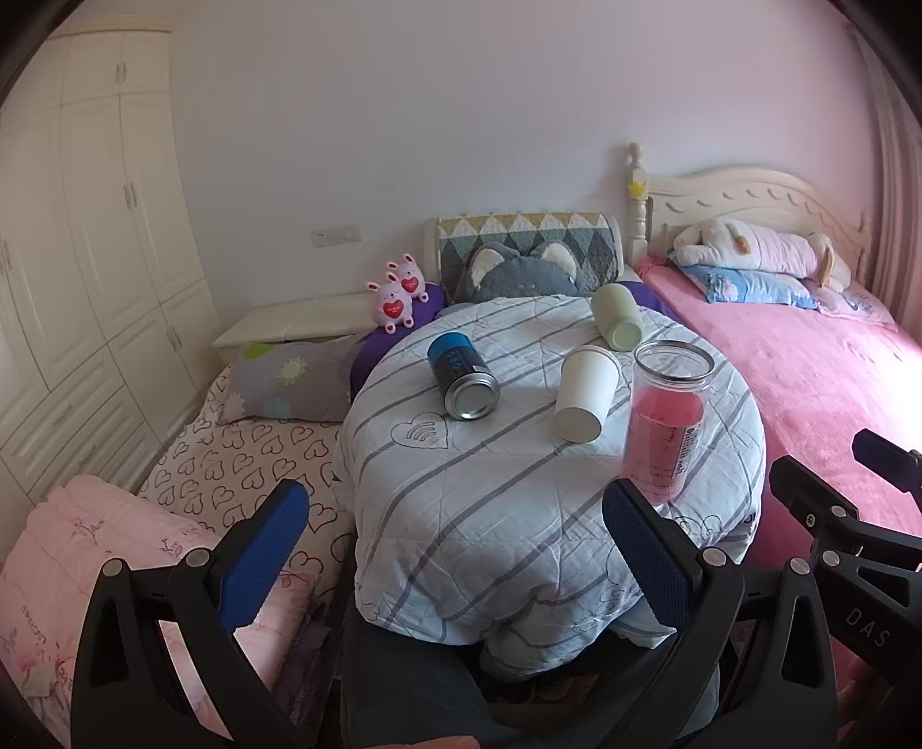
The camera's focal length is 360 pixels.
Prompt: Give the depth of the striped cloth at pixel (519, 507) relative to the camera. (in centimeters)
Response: Somewhere near 29.4 centimeters.

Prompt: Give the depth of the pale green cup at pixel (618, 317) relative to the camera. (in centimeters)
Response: Somewhere near 46.6 centimeters.

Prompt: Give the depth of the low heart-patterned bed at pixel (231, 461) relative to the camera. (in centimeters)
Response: Somewhere near 99.0 centimeters.

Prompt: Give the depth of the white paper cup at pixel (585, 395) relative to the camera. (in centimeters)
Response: Somewhere near 33.6 centimeters.

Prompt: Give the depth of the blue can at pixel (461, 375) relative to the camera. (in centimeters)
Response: Somewhere near 37.9 centimeters.

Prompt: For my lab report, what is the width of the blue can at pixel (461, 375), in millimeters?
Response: 59 millimeters or so.

